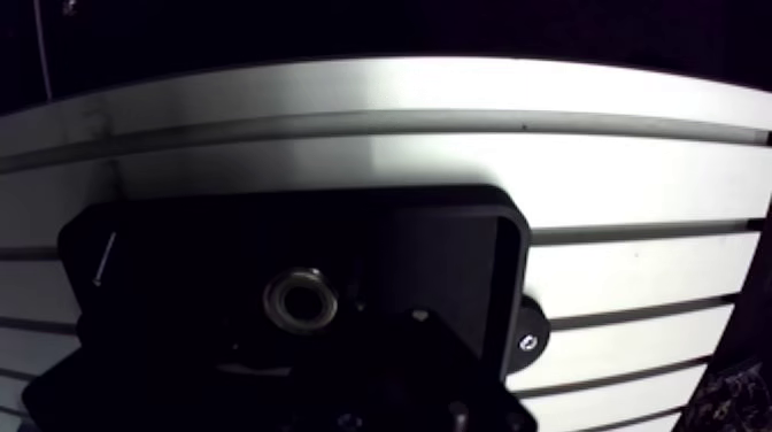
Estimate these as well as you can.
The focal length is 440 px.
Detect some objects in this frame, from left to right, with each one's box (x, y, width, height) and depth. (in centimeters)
1. metal ring: [263, 268, 75, 66], 17.4 cm
2. black round knob: [509, 296, 42, 76], 19.1 cm
3. silver screw: [519, 334, 20, 18], 19.3 cm

